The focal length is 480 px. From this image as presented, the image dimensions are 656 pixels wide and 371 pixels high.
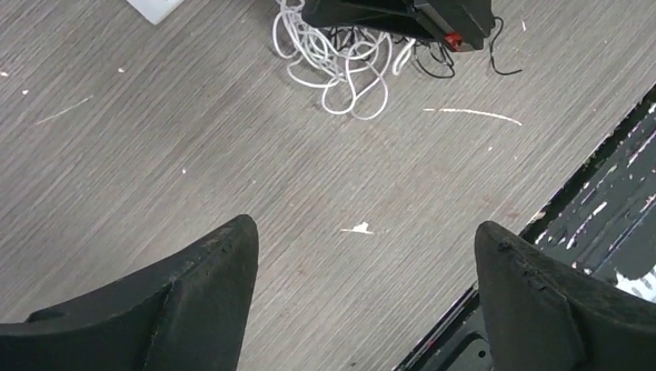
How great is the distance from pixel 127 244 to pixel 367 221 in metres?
0.162

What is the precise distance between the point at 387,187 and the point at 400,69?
84mm

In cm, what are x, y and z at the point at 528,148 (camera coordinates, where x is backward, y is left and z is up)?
(-35.6, -15.5, 2.9)

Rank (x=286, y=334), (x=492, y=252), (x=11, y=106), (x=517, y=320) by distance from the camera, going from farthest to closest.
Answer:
1. (x=286, y=334)
2. (x=11, y=106)
3. (x=492, y=252)
4. (x=517, y=320)

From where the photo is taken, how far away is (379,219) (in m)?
0.350

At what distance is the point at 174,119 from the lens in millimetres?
319

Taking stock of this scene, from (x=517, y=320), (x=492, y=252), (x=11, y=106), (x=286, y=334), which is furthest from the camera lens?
(x=286, y=334)

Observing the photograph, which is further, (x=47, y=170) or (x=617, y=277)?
(x=617, y=277)

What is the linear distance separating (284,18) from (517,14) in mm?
169

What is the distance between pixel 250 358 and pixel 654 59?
1.272ft

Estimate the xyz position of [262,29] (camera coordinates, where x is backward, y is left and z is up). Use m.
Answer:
(-0.315, 0.042, 0.102)

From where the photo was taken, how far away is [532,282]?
0.304 feet

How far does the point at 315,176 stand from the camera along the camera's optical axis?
33.8 centimetres

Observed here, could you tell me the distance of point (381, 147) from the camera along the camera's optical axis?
340 mm

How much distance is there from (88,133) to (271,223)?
5.06 inches

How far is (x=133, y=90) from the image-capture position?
0.312m

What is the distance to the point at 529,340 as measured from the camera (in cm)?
9.4

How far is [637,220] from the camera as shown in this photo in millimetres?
378

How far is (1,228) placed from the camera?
317mm

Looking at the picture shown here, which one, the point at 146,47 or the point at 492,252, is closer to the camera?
the point at 492,252

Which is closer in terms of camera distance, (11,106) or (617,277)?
(11,106)

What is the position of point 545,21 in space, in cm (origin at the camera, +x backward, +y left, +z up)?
(-33.9, -16.2, 12.2)

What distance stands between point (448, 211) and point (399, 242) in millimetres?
44
